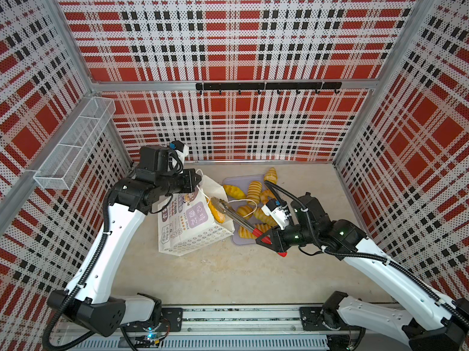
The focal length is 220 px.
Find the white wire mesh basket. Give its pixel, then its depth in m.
(60, 169), 0.693 m
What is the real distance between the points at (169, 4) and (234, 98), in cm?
40.4
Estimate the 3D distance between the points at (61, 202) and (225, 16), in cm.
85.1
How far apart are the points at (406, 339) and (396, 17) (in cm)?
96.6
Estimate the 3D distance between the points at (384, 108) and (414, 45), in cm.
22.4
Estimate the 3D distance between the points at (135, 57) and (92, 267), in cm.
78.3
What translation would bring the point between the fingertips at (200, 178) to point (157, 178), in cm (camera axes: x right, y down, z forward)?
-8.8, 0.4, -16.1
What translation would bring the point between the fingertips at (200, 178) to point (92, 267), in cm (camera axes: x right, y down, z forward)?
-16.2, 16.9, -30.1
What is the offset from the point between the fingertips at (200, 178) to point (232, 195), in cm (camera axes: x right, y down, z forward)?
11.4, 7.4, 36.9
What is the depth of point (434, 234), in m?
0.701
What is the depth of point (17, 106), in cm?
60.6
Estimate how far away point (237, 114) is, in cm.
106.2
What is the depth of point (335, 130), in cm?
112.2
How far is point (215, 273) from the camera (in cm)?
85.4
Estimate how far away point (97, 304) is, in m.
0.388
